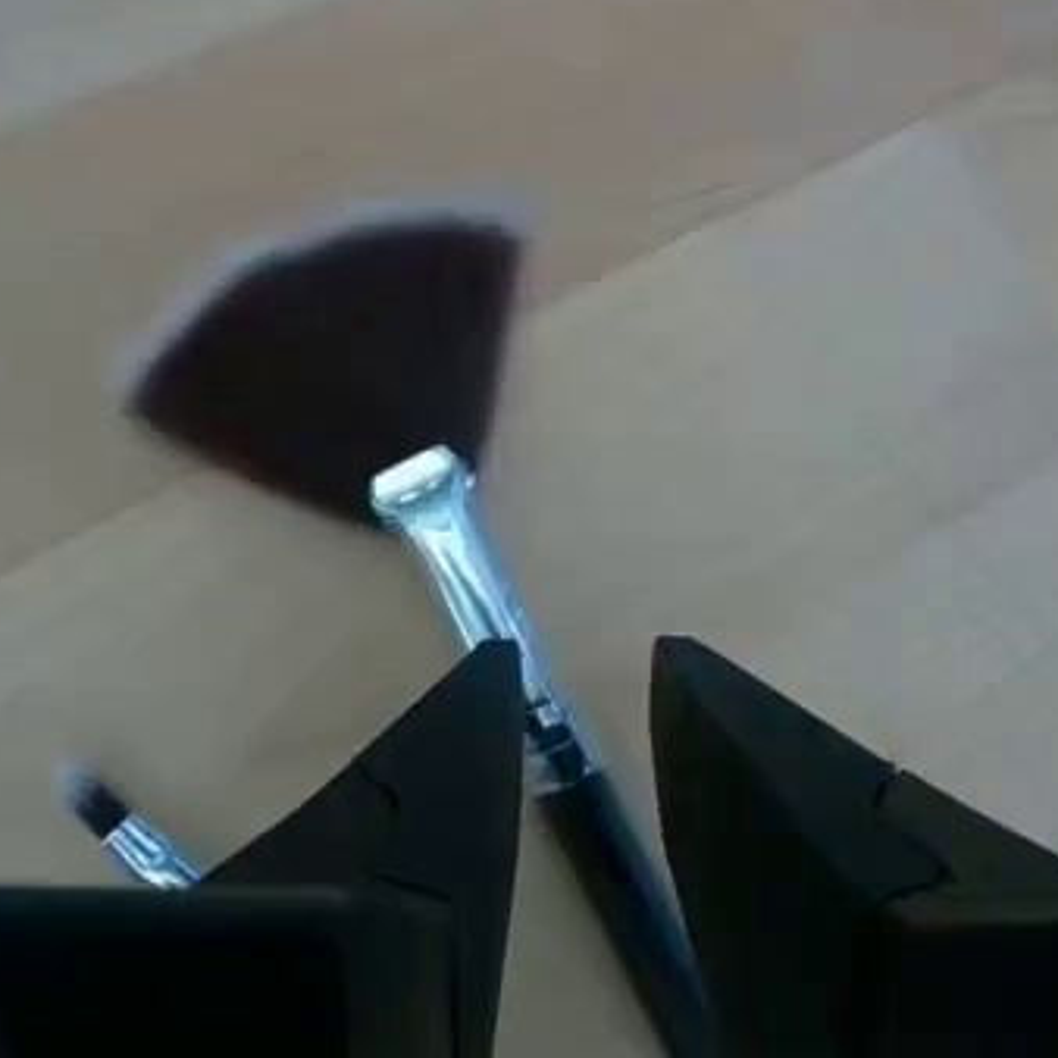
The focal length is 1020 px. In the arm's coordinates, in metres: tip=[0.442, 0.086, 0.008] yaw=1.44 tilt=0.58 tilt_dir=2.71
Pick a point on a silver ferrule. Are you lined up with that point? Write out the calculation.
Silver ferrule: pixel (421, 493)
Where the gripper would land: (536, 684)
Gap right in the image ≈ -0.014 m
Gap up in the image ≈ 0.021 m
Image right, in the arm's axes = (cos(yaw), sin(yaw)) = (cos(1.44), sin(1.44)) = (0.130, 0.991)
Image up, in the arm's axes = (-sin(yaw), cos(yaw)) = (-0.991, 0.130)
Move = gap right × image right + gap up × image up = -0.014 × (0.130, 0.991) + 0.021 × (-0.991, 0.130) = (-0.023, -0.011) m
Target = tip + move = (0.442, 0.086) + (-0.023, -0.011) = (0.419, 0.075) m
Distance to move = √((-0.023)² + (-0.011)²) = 0.025 m
Lined up (within 0.02 m)? 0.025 ≥ 0.02, so no
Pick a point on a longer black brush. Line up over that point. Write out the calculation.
Longer black brush: pixel (320, 367)
Where the gripper would land: (536, 684)
Gap right in the image ≈ -0.026 m
Gap up in the image ≈ 0.036 m
Image right, in the arm's axes = (cos(yaw), sin(yaw)) = (cos(1.44), sin(1.44)) = (0.130, 0.991)
Image up, in the arm's axes = (-sin(yaw), cos(yaw)) = (-0.991, 0.130)
Move = gap right × image right + gap up × image up = -0.026 × (0.130, 0.991) + 0.036 × (-0.991, 0.130) = (-0.039, -0.021) m
Target = tip + move = (0.442, 0.086) + (-0.039, -0.021) = (0.403, 0.065) m
Distance to move = √((-0.039)² + (-0.021)²) = 0.044 m
Lined up to begin with (within 0.02 m)? 0.044 ≥ 0.02, so no
